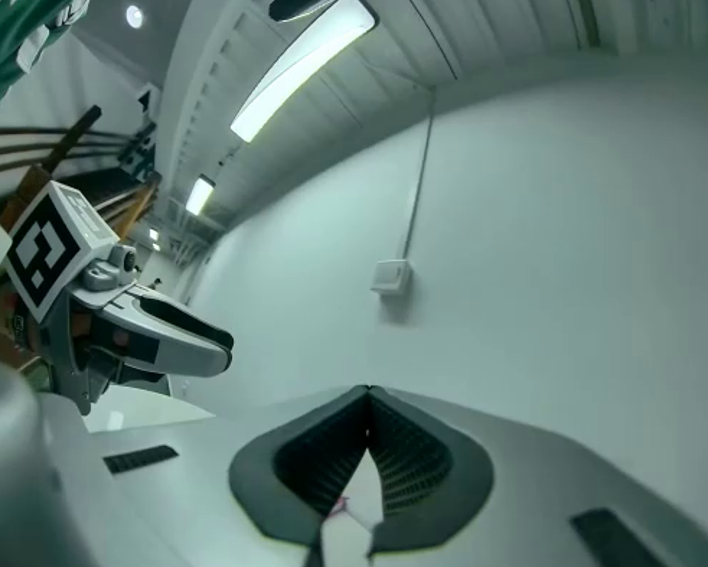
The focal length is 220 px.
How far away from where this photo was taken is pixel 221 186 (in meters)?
2.44

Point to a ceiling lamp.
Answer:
[302, 64]

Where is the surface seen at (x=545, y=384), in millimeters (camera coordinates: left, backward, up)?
(-308, -258, -165)

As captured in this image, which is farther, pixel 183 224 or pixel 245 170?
pixel 183 224

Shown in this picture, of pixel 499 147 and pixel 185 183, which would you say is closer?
pixel 499 147

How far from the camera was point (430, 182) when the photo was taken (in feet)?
2.06

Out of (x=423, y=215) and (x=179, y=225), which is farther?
(x=179, y=225)

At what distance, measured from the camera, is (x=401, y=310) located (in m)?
0.51

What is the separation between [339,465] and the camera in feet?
0.26

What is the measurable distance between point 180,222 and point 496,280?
4.63 m

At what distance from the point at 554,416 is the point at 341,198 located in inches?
40.34

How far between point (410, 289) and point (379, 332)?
0.13m

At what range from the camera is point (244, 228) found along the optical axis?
2096 millimetres

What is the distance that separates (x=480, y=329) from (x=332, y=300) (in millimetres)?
445

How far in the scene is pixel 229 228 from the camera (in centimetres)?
280.3

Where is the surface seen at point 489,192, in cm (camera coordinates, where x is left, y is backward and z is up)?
(-34.4, -47.2, 23.4)

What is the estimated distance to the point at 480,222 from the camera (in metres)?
0.46

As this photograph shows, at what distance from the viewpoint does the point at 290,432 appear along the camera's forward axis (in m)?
0.07
